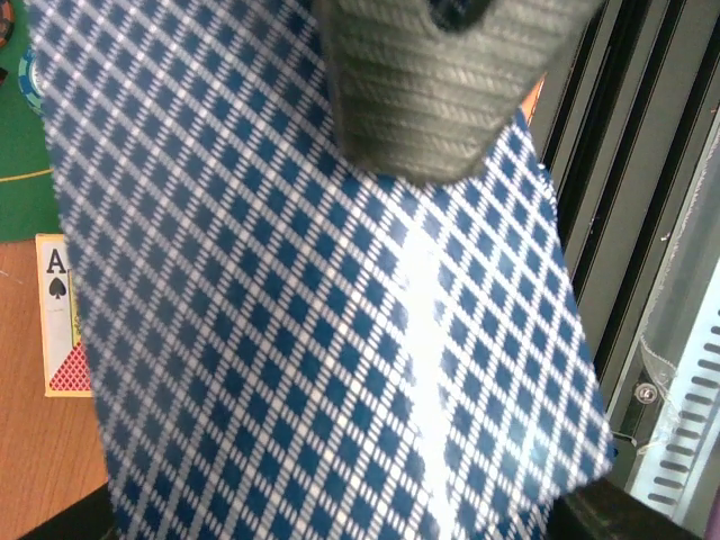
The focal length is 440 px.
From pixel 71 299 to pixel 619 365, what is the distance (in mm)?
319

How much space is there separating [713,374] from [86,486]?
391mm

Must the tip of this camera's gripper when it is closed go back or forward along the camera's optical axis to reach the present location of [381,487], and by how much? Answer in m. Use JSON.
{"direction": "back", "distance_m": 0.051}

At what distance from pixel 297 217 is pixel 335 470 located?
27mm

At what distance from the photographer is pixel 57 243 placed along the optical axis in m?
0.237

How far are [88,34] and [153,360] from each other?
41 millimetres

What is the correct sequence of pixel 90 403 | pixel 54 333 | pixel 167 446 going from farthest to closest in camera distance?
pixel 90 403 → pixel 54 333 → pixel 167 446

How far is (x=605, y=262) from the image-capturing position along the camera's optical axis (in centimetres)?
25.9

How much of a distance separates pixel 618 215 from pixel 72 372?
0.325 m

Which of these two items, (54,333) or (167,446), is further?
(54,333)

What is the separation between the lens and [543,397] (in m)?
0.053

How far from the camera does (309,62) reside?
5.0 cm

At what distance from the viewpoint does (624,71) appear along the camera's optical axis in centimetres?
24.9

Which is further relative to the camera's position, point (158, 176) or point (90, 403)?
point (90, 403)

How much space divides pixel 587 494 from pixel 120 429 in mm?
60

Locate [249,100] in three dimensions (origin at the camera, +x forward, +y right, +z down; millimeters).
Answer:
(50, -12, -19)

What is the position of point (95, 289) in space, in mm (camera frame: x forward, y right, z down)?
(51, -31, 2)

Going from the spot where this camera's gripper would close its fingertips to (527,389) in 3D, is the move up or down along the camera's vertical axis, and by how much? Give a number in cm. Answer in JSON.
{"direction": "up", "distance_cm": 2.0}

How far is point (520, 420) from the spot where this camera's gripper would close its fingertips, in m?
0.051

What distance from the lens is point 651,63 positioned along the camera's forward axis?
24.9cm

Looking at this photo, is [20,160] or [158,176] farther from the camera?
[20,160]

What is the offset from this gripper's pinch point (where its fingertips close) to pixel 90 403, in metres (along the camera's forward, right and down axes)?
(0.170, -0.162, 0.045)

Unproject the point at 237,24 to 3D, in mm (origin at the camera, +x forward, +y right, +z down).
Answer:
(51, -14, -29)

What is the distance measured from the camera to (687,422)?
0.267 m

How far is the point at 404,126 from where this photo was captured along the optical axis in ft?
0.155

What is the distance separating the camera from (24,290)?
0.851ft

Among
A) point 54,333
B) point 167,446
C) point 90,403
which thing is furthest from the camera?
point 90,403
